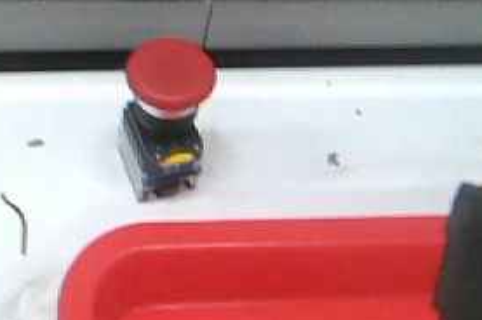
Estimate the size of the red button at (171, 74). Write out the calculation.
Real size ≈ 3.6 cm
Edge pixels: (127, 74), (214, 74)
Apparent size = 214 - 127 = 87 px
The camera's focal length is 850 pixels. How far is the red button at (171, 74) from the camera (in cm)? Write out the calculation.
Depth = focal length × real size / apparent size = 850 × 3.6 / 87 = 35.2 cm
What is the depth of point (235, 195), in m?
0.403
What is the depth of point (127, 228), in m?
0.354
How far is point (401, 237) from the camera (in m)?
0.357
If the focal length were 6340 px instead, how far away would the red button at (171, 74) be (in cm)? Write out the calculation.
Depth = focal length × real size / apparent size = 6340 × 3.6 / 87 = 262.3 cm
